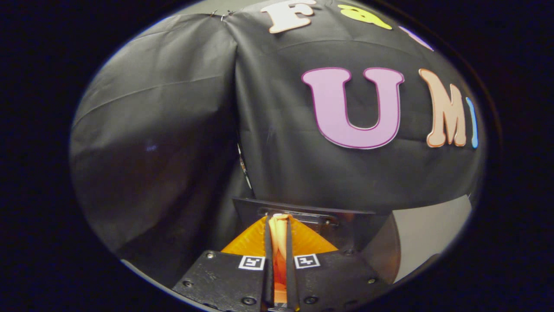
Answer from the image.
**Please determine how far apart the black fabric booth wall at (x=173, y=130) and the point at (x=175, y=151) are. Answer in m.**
Roughly 0.057 m.

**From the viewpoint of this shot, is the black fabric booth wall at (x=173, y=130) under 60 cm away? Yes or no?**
yes

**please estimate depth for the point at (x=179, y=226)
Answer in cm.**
29.8 cm from the camera.

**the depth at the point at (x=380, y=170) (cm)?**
Around 38.6 cm.

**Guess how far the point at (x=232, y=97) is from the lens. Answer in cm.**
Somewhere near 38.1 cm.

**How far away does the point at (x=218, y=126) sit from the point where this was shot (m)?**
Roughly 0.371 m.

